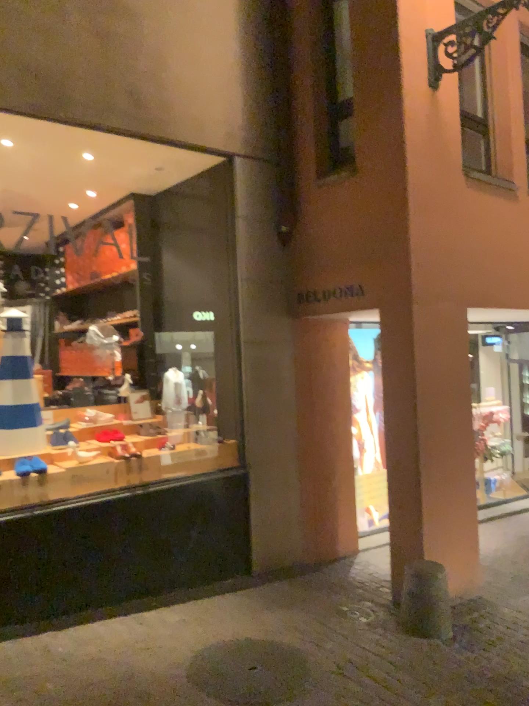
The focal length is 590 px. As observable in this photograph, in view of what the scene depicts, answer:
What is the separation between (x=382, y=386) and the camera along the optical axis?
420 cm

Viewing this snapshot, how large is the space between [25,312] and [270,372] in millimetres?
1941

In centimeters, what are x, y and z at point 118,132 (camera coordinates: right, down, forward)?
(-101, -148, 414)

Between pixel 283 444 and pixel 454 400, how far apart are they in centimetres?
142

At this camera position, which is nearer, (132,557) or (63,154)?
(132,557)

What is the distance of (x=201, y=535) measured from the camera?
4531mm

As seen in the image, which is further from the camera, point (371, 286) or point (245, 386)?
point (245, 386)

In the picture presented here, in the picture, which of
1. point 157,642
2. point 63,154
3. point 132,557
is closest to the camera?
point 157,642

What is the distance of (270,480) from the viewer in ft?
16.0

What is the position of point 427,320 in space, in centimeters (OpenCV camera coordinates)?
(120, -19, 433)

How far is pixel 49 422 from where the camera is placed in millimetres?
4441

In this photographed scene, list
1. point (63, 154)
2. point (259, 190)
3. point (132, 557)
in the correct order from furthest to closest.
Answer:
point (259, 190), point (63, 154), point (132, 557)

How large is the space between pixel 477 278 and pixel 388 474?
162cm

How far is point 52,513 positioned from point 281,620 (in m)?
1.62

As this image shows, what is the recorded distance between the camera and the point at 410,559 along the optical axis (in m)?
4.20

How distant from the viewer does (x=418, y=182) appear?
14.5 feet

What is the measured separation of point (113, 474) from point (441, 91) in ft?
12.2

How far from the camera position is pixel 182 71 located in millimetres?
4449

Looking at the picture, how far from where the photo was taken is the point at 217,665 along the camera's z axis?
10.6 feet

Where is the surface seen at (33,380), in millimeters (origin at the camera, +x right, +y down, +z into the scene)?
(-1748, 268, 4504)

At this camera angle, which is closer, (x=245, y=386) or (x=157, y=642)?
(x=157, y=642)

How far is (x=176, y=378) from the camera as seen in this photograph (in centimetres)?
498

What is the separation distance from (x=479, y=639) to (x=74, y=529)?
2.66m
